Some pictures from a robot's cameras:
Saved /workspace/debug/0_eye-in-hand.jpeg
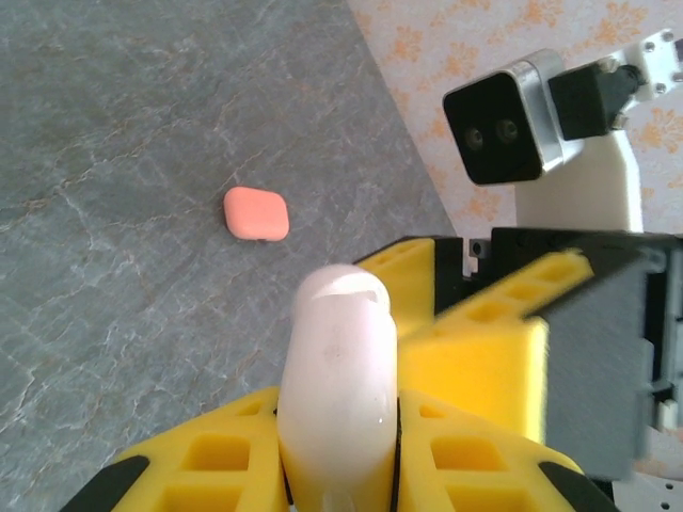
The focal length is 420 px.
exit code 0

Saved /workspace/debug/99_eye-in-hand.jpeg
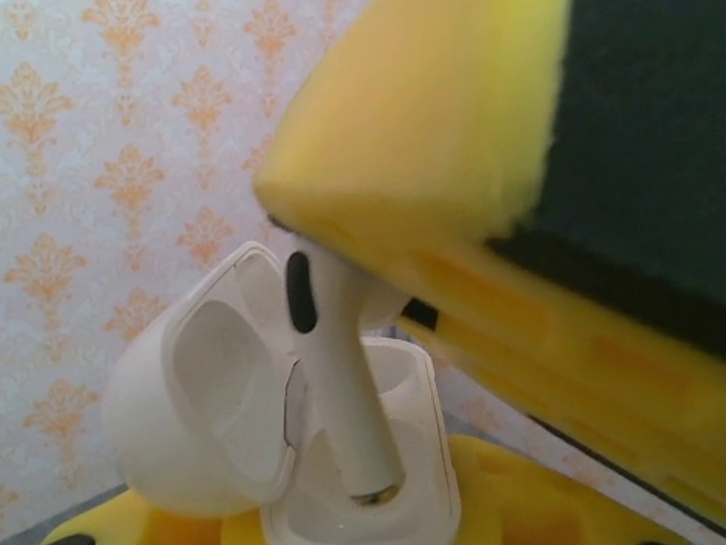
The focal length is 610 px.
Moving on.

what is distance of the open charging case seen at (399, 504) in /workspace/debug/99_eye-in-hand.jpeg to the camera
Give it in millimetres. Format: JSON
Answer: {"answer_mm": 66}
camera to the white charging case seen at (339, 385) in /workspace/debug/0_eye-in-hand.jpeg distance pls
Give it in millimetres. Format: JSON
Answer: {"answer_mm": 66}
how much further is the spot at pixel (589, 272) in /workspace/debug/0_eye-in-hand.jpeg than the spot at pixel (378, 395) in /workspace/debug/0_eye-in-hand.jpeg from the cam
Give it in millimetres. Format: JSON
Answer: {"answer_mm": 40}
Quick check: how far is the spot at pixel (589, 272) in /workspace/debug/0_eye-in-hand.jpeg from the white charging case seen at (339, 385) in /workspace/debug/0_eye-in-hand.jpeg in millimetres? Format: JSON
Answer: {"answer_mm": 78}
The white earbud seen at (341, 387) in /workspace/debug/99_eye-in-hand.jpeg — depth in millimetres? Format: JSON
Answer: {"answer_mm": 60}
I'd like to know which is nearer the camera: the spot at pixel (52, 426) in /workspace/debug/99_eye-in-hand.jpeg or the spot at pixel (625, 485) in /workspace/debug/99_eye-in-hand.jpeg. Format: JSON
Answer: {"answer": "spot at pixel (52, 426) in /workspace/debug/99_eye-in-hand.jpeg"}
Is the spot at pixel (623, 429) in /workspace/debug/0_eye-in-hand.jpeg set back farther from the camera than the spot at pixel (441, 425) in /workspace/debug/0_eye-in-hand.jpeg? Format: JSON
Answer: {"answer": true}
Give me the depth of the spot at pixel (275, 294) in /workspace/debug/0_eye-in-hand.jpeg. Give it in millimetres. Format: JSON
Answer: {"answer_mm": 363}
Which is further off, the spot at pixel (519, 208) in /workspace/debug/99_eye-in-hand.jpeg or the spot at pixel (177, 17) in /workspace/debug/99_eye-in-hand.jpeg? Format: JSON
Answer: {"answer": "spot at pixel (177, 17) in /workspace/debug/99_eye-in-hand.jpeg"}
